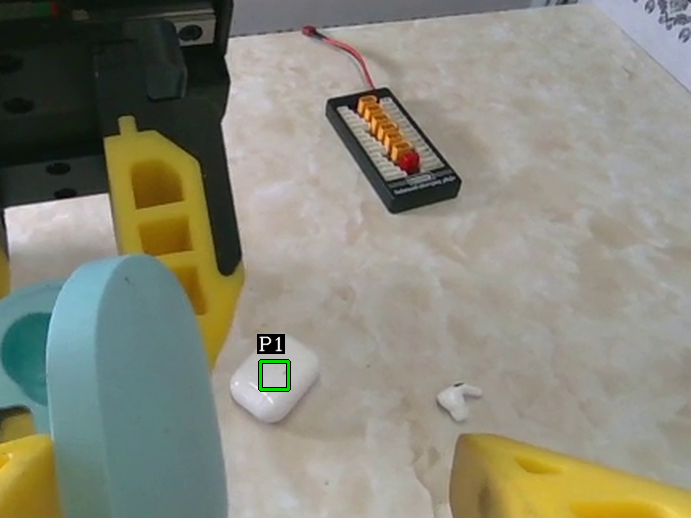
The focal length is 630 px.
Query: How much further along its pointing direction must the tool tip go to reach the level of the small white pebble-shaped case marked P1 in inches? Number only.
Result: 10.2
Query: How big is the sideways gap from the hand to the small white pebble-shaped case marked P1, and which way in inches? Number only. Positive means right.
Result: 0.4
